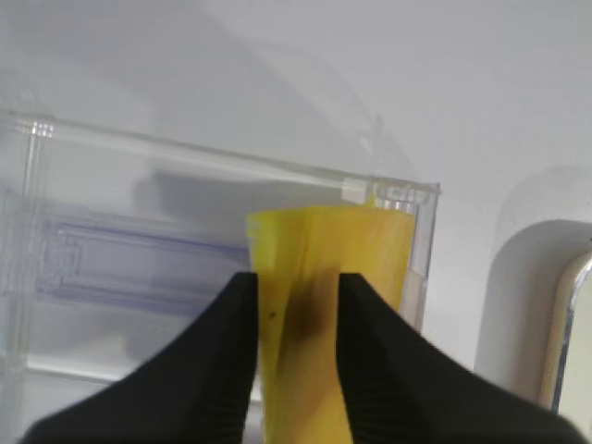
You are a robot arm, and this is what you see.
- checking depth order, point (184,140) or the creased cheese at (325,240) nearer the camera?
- the creased cheese at (325,240)
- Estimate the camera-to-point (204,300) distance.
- 20.4 centimeters
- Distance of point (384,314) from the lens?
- 9.3 centimeters
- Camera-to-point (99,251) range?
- 20.6 centimeters
